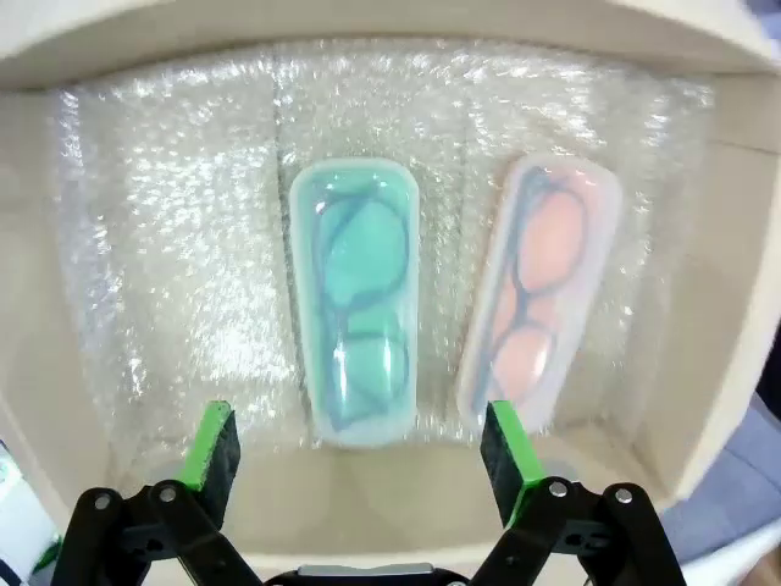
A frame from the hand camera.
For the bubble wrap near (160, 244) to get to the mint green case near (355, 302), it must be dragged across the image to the right.
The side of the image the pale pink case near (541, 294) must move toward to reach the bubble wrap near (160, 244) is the left.
